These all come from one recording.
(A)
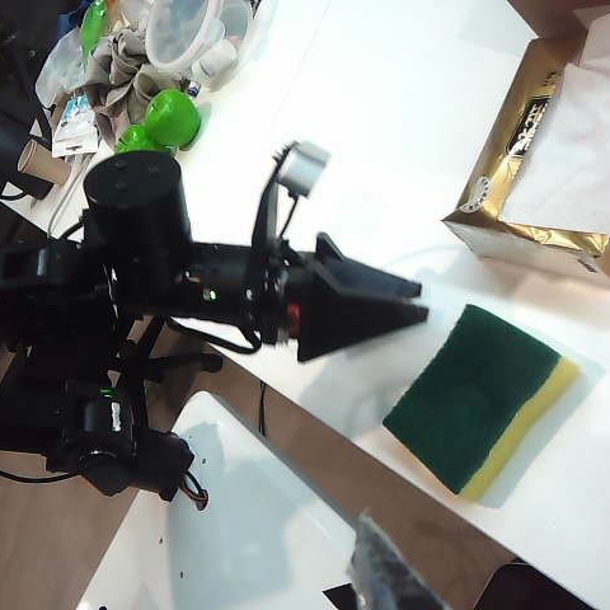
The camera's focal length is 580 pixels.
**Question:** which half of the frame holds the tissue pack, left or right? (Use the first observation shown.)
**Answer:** right

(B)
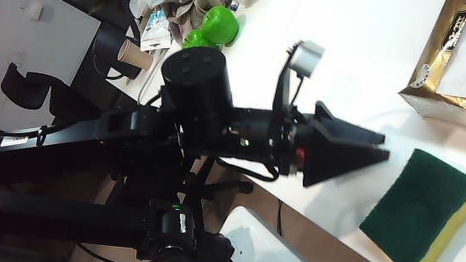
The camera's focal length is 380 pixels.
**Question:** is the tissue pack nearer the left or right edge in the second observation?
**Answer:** right

